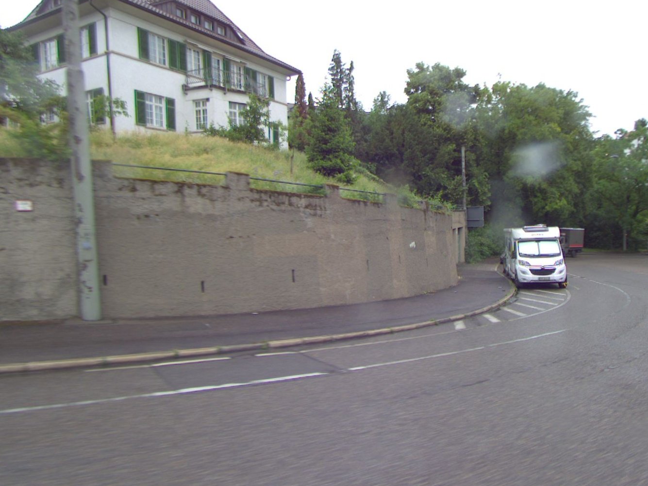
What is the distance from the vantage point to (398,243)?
1615 centimetres

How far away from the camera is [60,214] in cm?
979

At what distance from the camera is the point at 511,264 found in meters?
21.6

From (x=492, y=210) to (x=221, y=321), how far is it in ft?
166

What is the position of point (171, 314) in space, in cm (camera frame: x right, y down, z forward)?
(-317, 144, 1032)

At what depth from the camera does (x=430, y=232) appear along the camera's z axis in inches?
741

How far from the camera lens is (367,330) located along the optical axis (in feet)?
31.6

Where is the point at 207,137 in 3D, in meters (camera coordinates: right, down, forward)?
(-4.54, -3.95, 19.11)

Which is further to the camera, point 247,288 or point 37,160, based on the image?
point 247,288

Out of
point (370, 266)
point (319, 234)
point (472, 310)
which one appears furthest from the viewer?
point (370, 266)

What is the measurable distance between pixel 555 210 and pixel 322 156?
36991mm

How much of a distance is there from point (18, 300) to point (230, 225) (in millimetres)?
4328

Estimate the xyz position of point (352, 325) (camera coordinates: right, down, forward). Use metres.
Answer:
(0.59, 1.62, 9.81)

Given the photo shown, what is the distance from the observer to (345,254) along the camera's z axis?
14.0 meters

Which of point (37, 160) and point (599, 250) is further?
point (599, 250)

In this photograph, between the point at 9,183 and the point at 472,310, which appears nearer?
the point at 9,183

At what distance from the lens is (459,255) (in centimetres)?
3838

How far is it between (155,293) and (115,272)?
2.93ft

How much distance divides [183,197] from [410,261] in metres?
8.64

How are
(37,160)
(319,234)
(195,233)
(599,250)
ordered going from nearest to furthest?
(37,160)
(195,233)
(319,234)
(599,250)

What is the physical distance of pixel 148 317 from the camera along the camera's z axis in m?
9.85

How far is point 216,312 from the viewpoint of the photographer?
35.3ft

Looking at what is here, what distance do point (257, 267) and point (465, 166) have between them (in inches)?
1434
